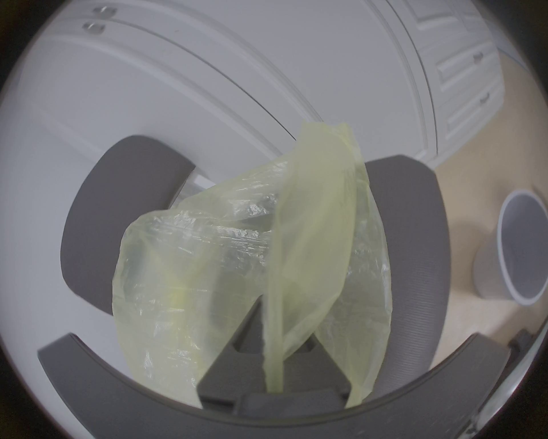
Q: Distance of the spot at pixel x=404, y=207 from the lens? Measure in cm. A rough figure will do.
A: 11 cm.
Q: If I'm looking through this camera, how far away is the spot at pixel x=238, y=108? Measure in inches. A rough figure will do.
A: 10 in.
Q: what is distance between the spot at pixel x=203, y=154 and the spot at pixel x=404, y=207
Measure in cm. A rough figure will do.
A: 38 cm.
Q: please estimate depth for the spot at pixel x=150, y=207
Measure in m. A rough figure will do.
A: 0.24 m.
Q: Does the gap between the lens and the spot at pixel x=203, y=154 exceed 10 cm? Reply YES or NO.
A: YES.
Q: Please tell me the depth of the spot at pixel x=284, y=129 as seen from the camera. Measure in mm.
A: 291 mm.
